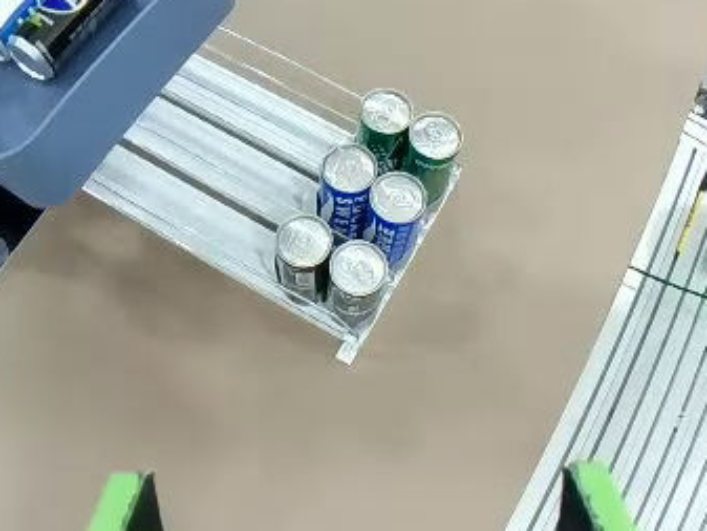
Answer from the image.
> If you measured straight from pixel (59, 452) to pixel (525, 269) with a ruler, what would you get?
approx. 0.526 meters
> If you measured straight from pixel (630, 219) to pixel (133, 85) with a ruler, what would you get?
approx. 0.572 meters
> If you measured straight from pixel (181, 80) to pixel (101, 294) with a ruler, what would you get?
approx. 0.272 meters
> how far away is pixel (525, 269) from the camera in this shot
approx. 0.809 meters
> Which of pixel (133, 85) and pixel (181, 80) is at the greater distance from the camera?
pixel (181, 80)
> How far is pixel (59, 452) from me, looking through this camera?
approx. 0.708 meters
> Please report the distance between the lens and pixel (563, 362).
approx. 0.774 meters
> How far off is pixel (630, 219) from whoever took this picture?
approx. 0.840 meters
